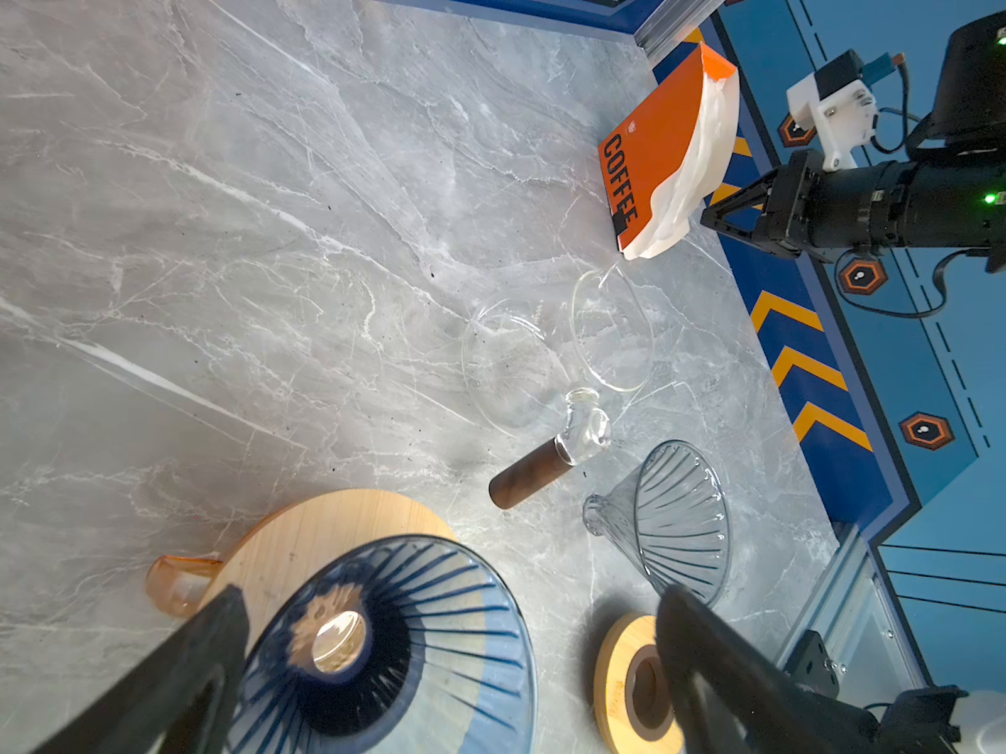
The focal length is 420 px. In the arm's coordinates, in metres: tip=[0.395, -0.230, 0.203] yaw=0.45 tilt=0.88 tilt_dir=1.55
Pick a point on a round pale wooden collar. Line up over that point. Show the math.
Round pale wooden collar: at (334, 522)
Where the gripper would land: (297, 546)
Gap right in the picture: about -0.005 m (measured in the arm's xy plane; from this camera angle, the point appears right of the landing spot)
Gap up in the picture: about 0.016 m
Picture right, in the arm's axes = (cos(yaw), sin(yaw)) = (cos(0.45), sin(0.45)) = (0.900, 0.435)
Picture up, in the arm's axes = (-sin(yaw), cos(yaw)) = (-0.435, 0.900)
Move = gap right * picture right + gap up * picture up = -0.005 * (0.900, 0.435) + 0.016 * (-0.435, 0.900) = (-0.011, 0.012) m
Goal = tip + move = (0.395, -0.230) + (-0.011, 0.012) = (0.384, -0.218) m
Distance to move = sqrt((-0.011)^2 + 0.012^2) = 0.016 m
Lined up to begin with (within 0.02 m)? 0.016 < 0.02, so yes
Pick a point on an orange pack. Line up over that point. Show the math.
Orange pack: at (665, 155)
Where the gripper would land: (297, 546)
Gap right in the picture: about 0.294 m
Gap up in the picture: about 0.326 m
Picture right, in the arm's axes = (cos(yaw), sin(yaw)) = (cos(0.45), sin(0.45)) = (0.900, 0.435)
Picture up, in the arm's axes = (-sin(yaw), cos(yaw)) = (-0.435, 0.900)
Move = gap right * picture right + gap up * picture up = 0.294 * (0.900, 0.435) + 0.326 * (-0.435, 0.900) = (0.123, 0.421) m
Goal = tip + move = (0.395, -0.230) + (0.123, 0.421) = (0.518, 0.191) m
Distance to move = sqrt(0.123^2 + 0.421^2) = 0.439 m
Lined up to begin with (within 0.02 m)? 0.439 >= 0.02, so no
